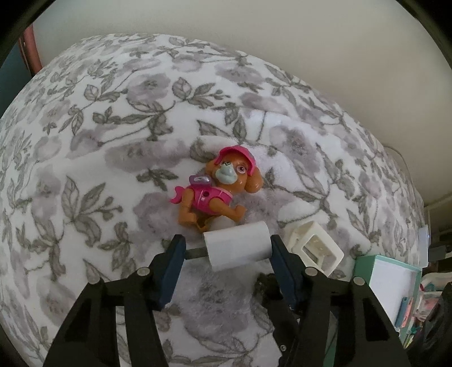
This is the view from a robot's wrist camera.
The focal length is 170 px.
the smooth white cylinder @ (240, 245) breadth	0.026 m
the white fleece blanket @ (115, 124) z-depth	0.158 m
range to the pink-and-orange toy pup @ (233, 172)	0.129 m
